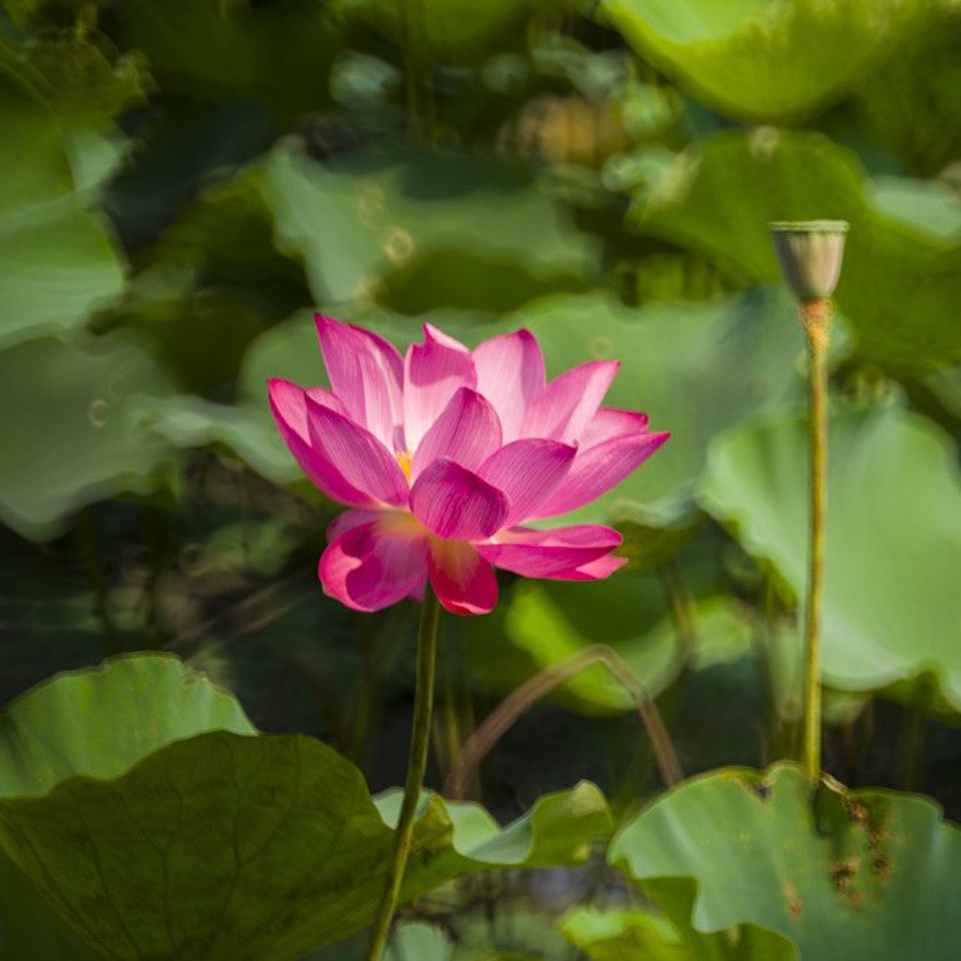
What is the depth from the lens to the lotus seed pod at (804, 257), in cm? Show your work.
Edges: (809, 220), (809, 303)
Actual span across the view ~ 4.8 cm
Apparent span = 303 - 220 = 83 px
Focal length ~ 6000 px
Depth = focal length * actual span / apparent span = 6000 * 4.8 / 83 = 347.0 cm
